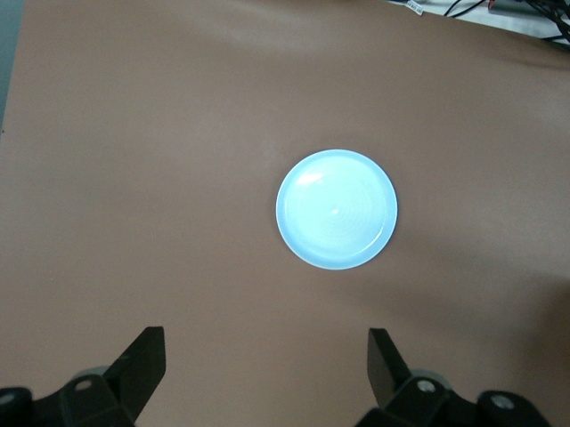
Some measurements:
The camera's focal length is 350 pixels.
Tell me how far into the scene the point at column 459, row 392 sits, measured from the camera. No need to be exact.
It's about 54 centimetres away.
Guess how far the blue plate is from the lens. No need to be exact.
About 54 centimetres.
